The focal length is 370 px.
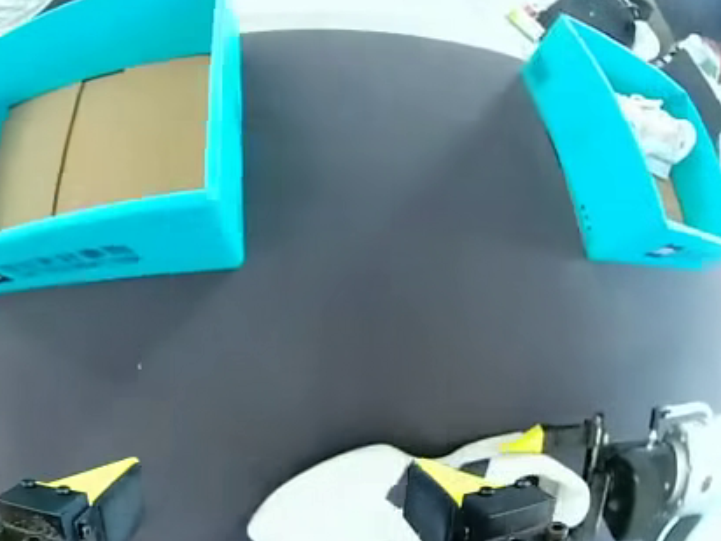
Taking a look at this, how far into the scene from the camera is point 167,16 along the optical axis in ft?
1.003

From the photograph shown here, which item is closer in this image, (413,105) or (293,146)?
(293,146)

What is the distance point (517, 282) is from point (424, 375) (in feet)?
0.484

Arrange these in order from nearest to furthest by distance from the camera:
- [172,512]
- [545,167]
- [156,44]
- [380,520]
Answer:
1. [380,520]
2. [172,512]
3. [156,44]
4. [545,167]

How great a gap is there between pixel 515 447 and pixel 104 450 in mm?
393

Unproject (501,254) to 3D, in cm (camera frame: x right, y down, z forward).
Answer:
(15.4, -2.1, 38.4)

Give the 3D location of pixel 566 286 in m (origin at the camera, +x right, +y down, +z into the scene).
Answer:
(0.248, 0.009, 0.395)

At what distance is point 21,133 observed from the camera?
1.027ft

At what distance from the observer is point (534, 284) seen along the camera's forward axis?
1.263ft

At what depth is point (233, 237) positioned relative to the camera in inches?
10.88

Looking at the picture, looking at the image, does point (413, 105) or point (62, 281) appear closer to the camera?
point (62, 281)

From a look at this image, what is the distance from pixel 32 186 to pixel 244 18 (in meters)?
0.357

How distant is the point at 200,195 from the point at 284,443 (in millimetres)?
223

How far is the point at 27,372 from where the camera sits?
256mm

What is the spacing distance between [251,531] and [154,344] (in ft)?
0.619

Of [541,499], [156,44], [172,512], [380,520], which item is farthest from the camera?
[156,44]

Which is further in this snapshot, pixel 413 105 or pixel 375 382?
pixel 413 105

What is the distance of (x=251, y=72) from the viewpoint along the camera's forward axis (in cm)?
38.9

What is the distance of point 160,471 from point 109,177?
0.309 m

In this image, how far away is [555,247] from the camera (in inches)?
15.91

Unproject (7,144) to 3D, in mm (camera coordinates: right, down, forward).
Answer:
(-448, -200, 306)

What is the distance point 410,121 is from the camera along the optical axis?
406 mm

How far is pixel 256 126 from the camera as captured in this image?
369mm
